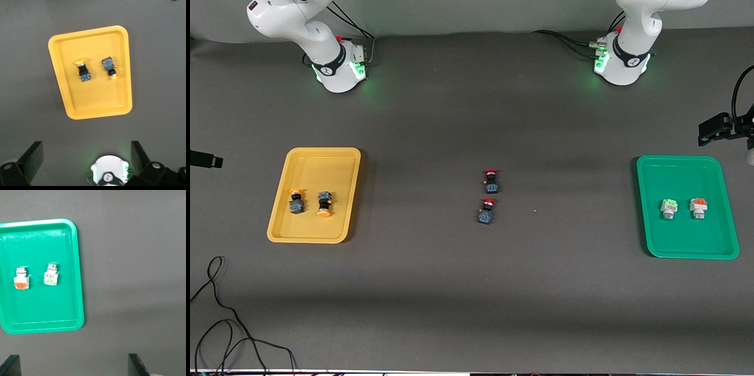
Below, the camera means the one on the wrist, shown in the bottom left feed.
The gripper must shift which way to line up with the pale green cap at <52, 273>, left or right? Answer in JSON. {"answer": "left"}
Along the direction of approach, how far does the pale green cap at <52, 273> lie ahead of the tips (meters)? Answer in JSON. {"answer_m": 0.380}
